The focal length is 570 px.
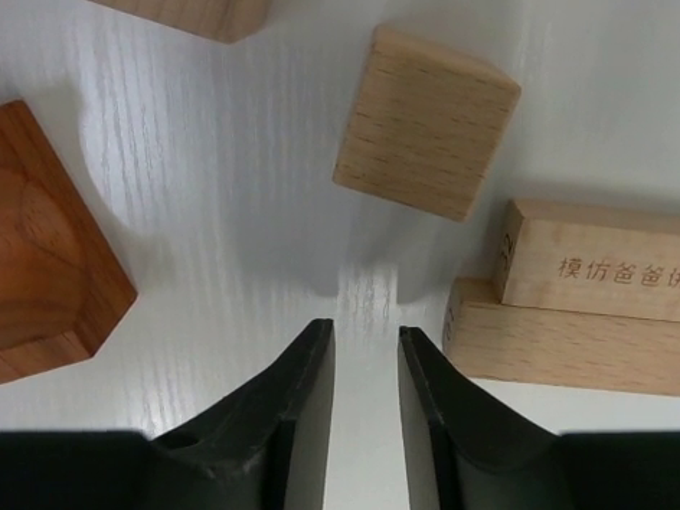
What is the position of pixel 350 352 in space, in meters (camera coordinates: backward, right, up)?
(-0.169, 0.003, -0.029)

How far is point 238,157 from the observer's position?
145mm

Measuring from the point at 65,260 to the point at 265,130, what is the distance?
0.06m

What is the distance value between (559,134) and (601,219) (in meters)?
0.02

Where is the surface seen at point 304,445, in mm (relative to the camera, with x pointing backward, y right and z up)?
(-101, -6, -34)

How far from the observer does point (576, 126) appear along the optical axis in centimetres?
13.6

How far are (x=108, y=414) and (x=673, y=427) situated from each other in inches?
7.16

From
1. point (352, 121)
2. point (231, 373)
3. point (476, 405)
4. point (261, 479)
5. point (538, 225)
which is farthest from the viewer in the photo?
point (231, 373)

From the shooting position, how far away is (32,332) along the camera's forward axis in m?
0.14

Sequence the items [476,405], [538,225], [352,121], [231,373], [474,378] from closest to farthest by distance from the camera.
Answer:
[476,405]
[352,121]
[538,225]
[474,378]
[231,373]

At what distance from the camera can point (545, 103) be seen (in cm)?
13.4

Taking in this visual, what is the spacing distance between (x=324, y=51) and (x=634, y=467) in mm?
119

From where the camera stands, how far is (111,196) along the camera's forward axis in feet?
0.50

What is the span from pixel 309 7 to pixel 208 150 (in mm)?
43

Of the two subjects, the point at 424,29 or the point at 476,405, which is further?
the point at 424,29

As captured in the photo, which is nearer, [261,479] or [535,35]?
[261,479]

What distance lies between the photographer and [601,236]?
0.13 m

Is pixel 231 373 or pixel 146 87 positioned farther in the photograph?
pixel 231 373

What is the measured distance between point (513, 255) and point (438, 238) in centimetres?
2.2

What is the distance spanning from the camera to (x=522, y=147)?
0.457 ft

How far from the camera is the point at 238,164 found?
14.6 centimetres

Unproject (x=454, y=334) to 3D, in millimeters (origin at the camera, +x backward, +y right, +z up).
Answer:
(-150, 30, -21)

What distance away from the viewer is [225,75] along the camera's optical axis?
13.6 centimetres
